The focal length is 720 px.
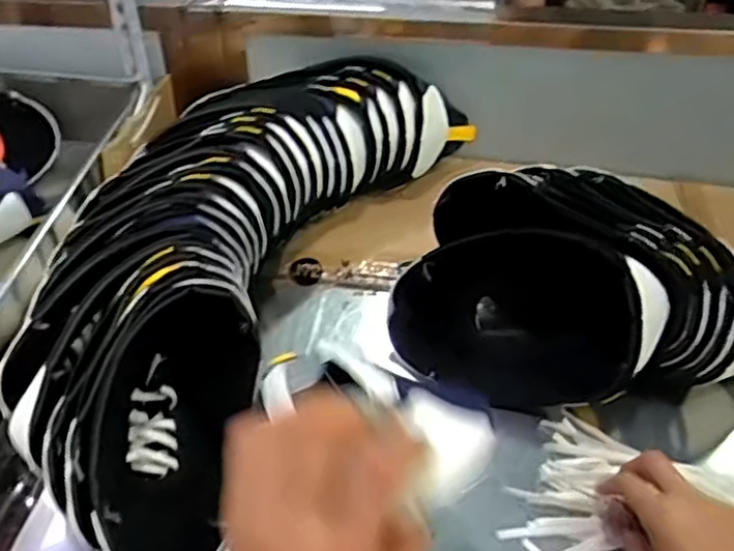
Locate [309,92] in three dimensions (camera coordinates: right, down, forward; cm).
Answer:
(-6.1, -19.0, 73.8)

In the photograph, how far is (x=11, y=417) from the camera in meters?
0.52

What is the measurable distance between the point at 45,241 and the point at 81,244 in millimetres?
83

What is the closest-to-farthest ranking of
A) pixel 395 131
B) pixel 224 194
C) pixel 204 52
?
pixel 224 194 < pixel 395 131 < pixel 204 52

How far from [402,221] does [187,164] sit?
0.25 metres

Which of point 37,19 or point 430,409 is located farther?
point 37,19

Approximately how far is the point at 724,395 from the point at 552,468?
0.626ft

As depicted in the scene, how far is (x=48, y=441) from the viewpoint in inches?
19.73

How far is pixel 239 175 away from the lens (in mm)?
670

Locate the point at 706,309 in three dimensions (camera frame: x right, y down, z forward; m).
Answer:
(0.269, 0.026, 0.580)

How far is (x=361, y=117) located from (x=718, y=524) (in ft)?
1.60

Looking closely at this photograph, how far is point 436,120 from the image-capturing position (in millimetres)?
802

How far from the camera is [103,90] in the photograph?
0.89 metres

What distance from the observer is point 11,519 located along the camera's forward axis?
56.1 cm

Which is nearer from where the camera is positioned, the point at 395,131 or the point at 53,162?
the point at 395,131

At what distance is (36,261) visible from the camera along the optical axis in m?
0.66

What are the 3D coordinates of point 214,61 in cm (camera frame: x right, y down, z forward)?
(-18.6, -26.1, 86.4)

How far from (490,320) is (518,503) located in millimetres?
207

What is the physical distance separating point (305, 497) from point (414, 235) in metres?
0.54

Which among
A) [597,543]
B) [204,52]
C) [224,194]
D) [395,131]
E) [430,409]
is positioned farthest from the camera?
[204,52]

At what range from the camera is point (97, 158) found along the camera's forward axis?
2.439 feet

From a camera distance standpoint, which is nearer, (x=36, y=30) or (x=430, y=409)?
(x=430, y=409)

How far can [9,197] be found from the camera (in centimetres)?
72.1
